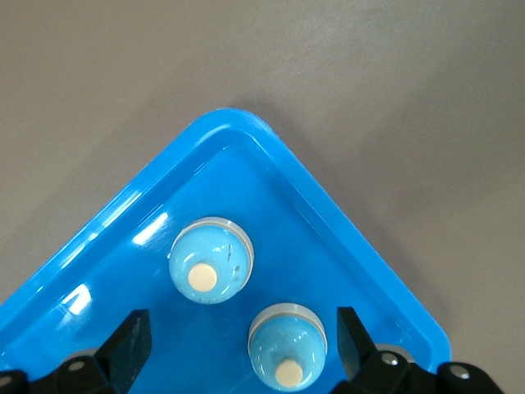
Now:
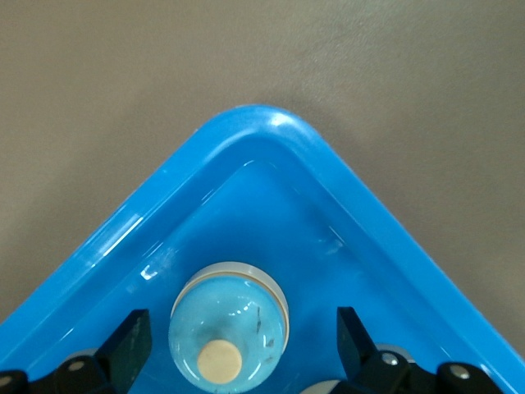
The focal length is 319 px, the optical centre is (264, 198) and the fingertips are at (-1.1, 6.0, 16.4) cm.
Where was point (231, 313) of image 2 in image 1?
[212, 248]
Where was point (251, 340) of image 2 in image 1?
[224, 265]
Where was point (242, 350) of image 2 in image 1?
[217, 271]
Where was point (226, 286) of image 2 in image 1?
[210, 232]
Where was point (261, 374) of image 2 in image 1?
[230, 291]
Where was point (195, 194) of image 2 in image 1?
[188, 169]
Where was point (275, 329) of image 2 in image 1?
[241, 260]
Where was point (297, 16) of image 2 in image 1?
[264, 42]
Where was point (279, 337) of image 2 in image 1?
[243, 265]
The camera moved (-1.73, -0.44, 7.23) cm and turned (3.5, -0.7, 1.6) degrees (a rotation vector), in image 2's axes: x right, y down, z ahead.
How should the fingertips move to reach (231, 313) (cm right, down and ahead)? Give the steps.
Match in image 1: (212, 248)
Lens distortion: small
With the camera's turn undone = (212, 248) rotated by (-3.5, 0.7, -1.6) degrees = (217, 269)
Disparity in y = 269 - 313 = -44 px
Pixels from centre = 269 - 198 = 71 px
Depth = (focal length × move down - pixels from centre × move ahead) / disparity = (319 × (-0.44) - 71 × 7.23) / (-44) = (-140.36 - 513.33) / (-44) = -653.69 / (-44) = 14.9 cm
Right of the camera = (x - centre x) × depth / focal length = (231 - 264) × 14.9 / 319 = -1.5 cm
Down from the camera = (y - centre y) × depth / focal length = (313 - 198) × 14.9 / 319 = 5.4 cm
Offset = (right, down, depth) - fingertips = (-1.5, 5.4, 14.9) - (-1.1, 6.0, 16.4) = (-0.4, -0.6, -1.5) cm
Is that point where the fingertips would close? yes
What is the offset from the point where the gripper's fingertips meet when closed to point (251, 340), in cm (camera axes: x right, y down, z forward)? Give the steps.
Match in image 1: (224, 265)
Lens distortion: small
With the camera's turn undone = (224, 265) rotated by (-3.5, 0.7, -1.6) degrees = (230, 287)
Disparity in y = 287 - 340 = -53 px
Pixels from centre = 287 - 198 = 89 px
Depth = (focal length × move down - pixels from centre × move ahead) / disparity = (319 × (-0.44) - 89 × 7.23) / (-53) = (-140.36 - 643.47) / (-53) = -783.83 / (-53) = 14.8 cm
Right of the camera = (x - centre x) × depth / focal length = (251 - 264) × 14.8 / 319 = -0.6 cm
Down from the camera = (y - centre y) × depth / focal length = (340 - 198) × 14.8 / 319 = 6.6 cm
Offset = (right, down, depth) - fingertips = (-0.6, 6.6, 14.8) - (-1.1, 6.0, 16.4) = (0.5, 0.6, -1.6) cm
Is that point where the fingertips would close? yes
